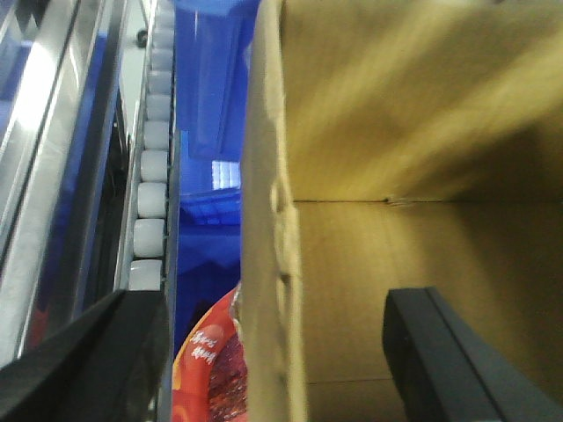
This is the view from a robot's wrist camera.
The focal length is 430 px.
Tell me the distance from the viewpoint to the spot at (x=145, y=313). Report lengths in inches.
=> ~3.8in
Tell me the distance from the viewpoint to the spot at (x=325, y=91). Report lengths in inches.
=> ~11.1in
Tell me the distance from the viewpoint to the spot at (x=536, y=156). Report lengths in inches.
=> ~13.9in
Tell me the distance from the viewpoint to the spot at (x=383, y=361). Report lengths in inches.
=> ~12.6in
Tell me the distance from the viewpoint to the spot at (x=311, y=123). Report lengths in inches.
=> ~12.0in
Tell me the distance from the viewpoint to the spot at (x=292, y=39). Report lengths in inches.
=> ~9.5in
